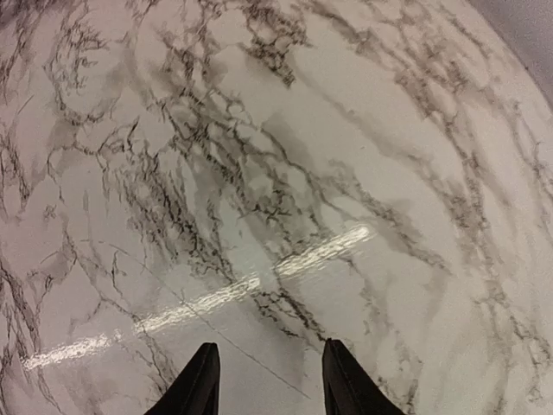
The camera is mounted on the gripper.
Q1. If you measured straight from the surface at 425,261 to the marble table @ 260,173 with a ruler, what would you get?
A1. 142 mm

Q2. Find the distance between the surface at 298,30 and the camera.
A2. 258 mm

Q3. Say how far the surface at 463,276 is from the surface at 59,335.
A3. 330 mm

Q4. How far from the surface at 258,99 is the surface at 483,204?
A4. 213 mm

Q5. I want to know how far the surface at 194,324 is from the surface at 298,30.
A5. 275 mm

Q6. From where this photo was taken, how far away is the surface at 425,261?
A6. 201 mm

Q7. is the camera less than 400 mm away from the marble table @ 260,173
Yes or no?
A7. Yes

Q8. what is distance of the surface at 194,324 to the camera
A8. 192 mm

